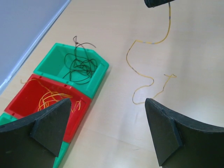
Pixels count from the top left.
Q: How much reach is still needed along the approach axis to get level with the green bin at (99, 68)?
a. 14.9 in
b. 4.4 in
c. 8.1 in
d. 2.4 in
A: c. 8.1 in
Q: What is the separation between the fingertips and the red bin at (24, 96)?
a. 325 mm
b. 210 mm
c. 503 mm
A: a. 325 mm
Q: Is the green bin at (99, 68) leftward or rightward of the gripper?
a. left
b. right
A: a. left
